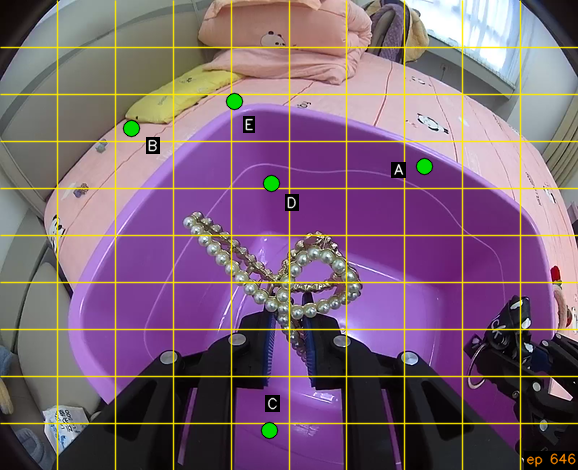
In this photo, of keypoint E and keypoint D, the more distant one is keypoint E.
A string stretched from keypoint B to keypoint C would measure 82.5 cm.
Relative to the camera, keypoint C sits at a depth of 19.2 cm.
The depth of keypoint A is 16.9 cm.
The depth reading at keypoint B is 50.5 cm.
